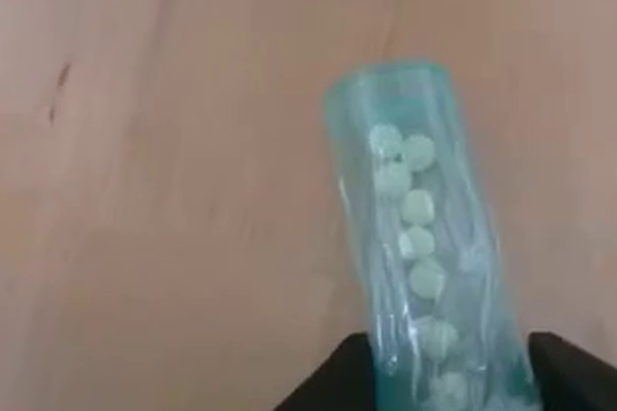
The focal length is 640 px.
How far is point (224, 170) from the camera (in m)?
0.115
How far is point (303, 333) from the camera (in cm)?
11.0
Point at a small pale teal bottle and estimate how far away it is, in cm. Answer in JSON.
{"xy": [458, 400], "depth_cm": 8.6}
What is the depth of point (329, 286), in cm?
11.1
